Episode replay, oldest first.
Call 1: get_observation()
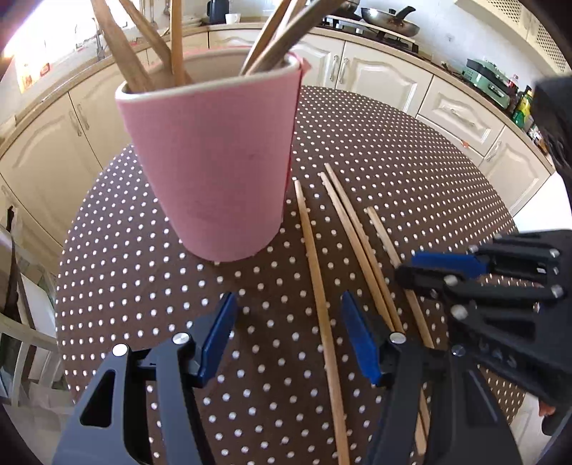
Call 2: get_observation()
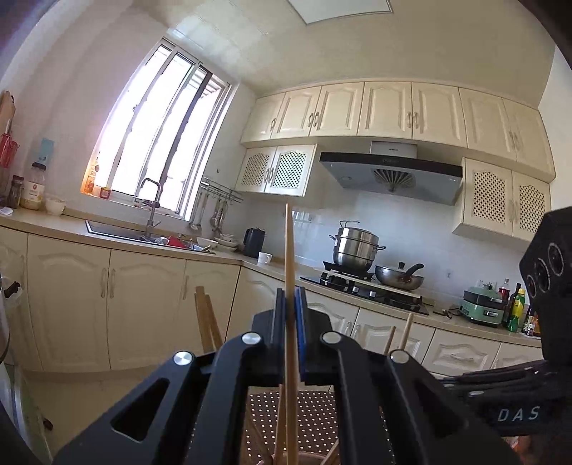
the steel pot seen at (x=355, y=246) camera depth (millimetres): 1290
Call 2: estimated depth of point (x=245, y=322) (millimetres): 1361
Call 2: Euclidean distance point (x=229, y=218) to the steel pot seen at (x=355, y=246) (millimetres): 1221
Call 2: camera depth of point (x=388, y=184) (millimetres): 1380
